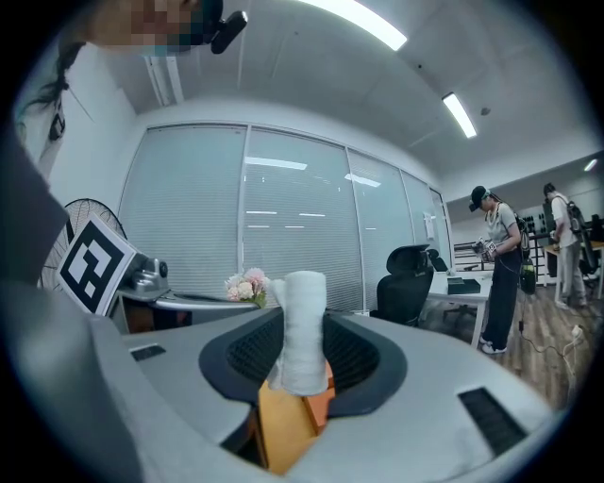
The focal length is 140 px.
Could you work out the distance between the surface at (296,281) and the surface at (407,222) in centimeters? No need to be exact. Say it as you would aloud.
=> two hundred forty-one centimetres
Camera distance of the surface at (296,281) in centimeters? No need to be exact. Say it as you would aloud.
=> eleven centimetres
For my depth test, please say which of the surface at (201,338) and the surface at (281,168) is the farther object.
=> the surface at (281,168)
The surface at (407,222) is how far from the camera in centimeters? No need to be exact. Say it as you would aloud.
=> one hundred eighty-eight centimetres
